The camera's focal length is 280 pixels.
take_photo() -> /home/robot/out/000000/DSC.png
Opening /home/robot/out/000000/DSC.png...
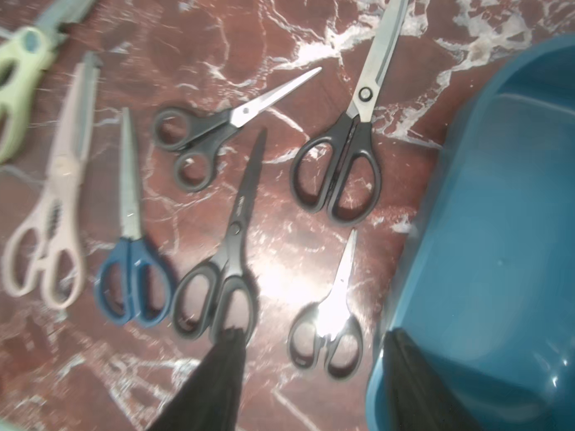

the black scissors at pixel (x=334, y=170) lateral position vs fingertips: 1.5 centimetres right
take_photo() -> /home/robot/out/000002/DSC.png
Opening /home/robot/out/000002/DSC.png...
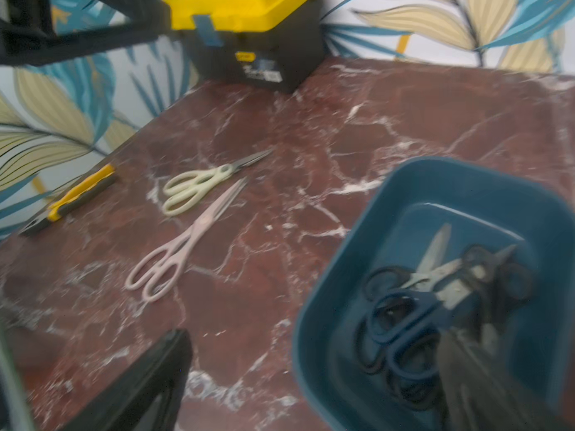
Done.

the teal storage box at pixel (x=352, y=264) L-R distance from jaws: 3.8 centimetres right
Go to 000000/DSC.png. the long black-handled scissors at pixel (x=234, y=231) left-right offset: 6.2 centimetres left
